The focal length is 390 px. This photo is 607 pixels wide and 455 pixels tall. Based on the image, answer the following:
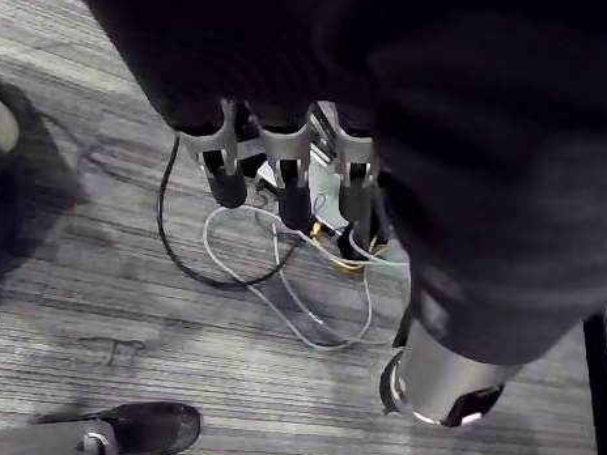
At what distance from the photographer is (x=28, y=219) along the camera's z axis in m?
0.557

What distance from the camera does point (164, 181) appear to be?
634 millimetres

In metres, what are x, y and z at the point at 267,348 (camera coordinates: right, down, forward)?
(-0.051, 0.181, 0.576)

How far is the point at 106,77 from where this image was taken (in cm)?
67.2

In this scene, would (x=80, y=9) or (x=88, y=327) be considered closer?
(x=88, y=327)

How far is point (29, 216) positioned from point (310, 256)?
0.389 m

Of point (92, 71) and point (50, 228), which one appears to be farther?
point (92, 71)

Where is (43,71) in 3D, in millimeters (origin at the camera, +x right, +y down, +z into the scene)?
(-375, -224, 644)

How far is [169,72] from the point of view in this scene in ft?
0.225

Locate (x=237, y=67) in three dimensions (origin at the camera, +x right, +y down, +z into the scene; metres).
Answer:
(-0.010, -0.025, 0.066)

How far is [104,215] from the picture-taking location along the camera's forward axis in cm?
58.6

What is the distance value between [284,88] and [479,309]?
0.165 ft

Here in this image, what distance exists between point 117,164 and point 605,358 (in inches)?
38.28

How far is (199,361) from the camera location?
54.1cm

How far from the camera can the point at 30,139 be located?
601mm

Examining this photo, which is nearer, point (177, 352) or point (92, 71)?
point (177, 352)

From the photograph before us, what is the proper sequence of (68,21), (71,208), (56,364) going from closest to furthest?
(56,364)
(71,208)
(68,21)

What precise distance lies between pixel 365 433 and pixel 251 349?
21.8cm

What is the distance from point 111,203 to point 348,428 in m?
0.477

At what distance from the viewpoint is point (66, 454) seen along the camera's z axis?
183 millimetres

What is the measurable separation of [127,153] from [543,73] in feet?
2.176

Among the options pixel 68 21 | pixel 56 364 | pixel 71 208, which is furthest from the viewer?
pixel 68 21

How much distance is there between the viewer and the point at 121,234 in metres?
0.582
